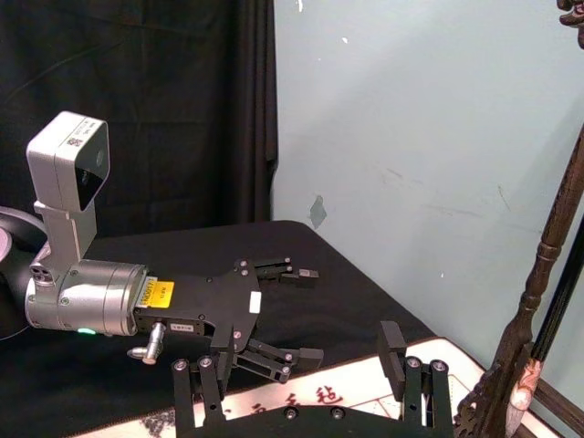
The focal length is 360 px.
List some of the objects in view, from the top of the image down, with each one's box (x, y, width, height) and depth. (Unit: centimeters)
black curtain: [0, 0, 277, 235]; 86.3 cm
dark carved wooden stand: [455, 0, 129, 438]; 29.2 cm
calligraphy brush: [506, 217, 78, 221]; 25.2 cm
white calligraphy mat: [77, 339, 481, 99]; 38.8 cm

